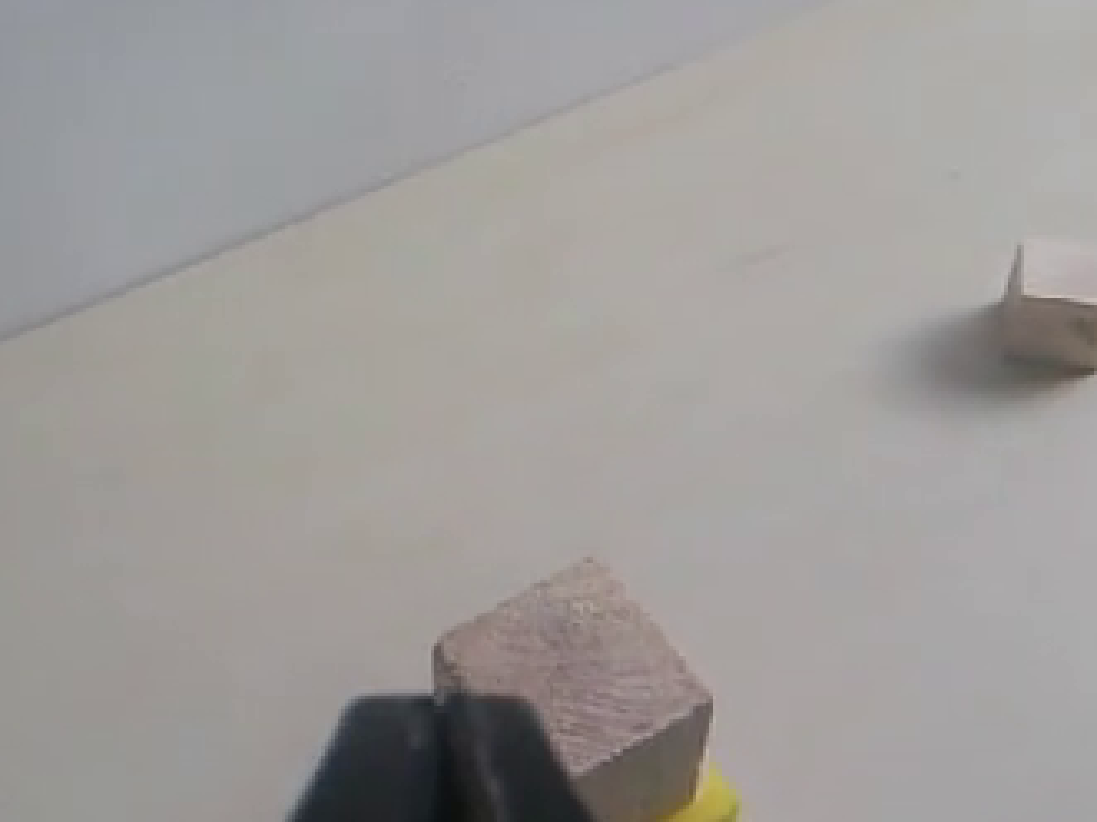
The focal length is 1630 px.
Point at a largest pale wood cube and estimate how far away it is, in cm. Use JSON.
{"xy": [618, 697], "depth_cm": 38.2}
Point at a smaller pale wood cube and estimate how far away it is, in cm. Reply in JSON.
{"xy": [1065, 283], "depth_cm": 69.6}
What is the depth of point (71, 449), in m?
0.69
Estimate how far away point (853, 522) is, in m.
0.66
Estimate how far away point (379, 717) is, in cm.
11.1
